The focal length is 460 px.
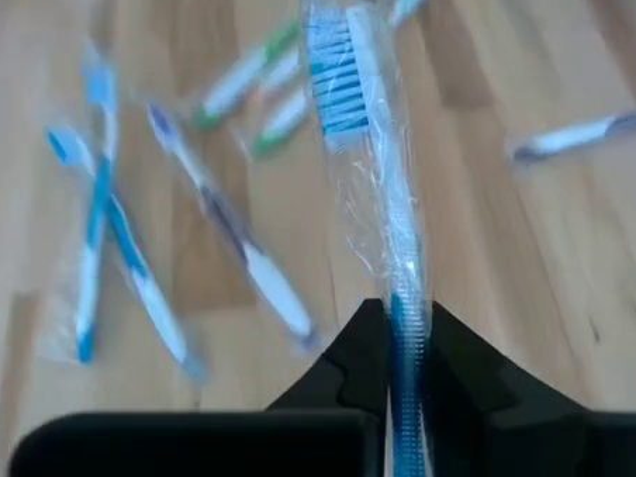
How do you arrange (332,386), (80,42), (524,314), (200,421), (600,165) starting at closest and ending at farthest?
(200,421) → (332,386) → (524,314) → (600,165) → (80,42)

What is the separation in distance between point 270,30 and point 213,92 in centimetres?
6.8

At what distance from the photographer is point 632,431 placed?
3.3cm

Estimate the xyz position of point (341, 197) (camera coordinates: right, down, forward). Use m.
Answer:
(0.015, -0.025, 0.280)

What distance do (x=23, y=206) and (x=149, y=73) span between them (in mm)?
120

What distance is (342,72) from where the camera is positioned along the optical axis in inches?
4.00

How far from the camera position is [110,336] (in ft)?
0.842

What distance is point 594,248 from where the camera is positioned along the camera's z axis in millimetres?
254

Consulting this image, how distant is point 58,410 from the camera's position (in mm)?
244

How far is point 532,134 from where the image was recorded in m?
0.288

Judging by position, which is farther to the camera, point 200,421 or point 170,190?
point 170,190

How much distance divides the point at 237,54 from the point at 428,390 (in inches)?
12.08

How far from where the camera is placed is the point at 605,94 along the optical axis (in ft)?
0.974

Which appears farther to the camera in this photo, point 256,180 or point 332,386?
point 256,180

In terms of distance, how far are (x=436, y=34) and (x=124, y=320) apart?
0.926 feet

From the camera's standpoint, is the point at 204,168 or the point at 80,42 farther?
the point at 80,42

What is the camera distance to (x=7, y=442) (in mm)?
239

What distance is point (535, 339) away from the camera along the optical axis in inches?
9.32

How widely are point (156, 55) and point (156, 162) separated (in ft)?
0.301

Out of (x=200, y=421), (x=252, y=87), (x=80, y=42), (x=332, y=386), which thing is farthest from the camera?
(x=80, y=42)

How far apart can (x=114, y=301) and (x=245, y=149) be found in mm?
119

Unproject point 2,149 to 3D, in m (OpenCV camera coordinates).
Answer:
(-0.203, -0.057, 0.313)

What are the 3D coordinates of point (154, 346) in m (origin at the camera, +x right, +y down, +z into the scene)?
(-0.087, 0.058, 0.252)
